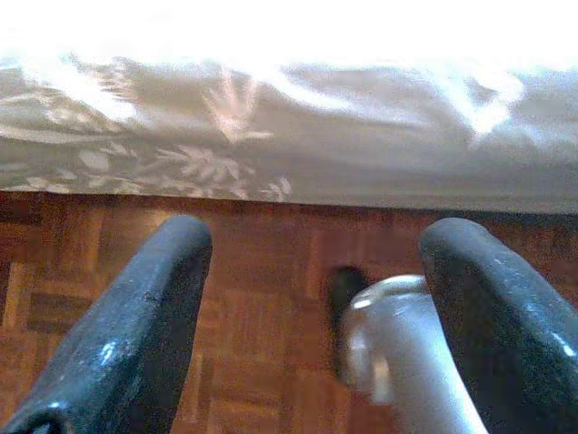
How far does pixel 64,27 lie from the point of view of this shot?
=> 285 mm
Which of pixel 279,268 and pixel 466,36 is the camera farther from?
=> pixel 279,268
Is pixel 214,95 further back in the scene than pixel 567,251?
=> no
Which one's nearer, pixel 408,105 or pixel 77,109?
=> pixel 408,105
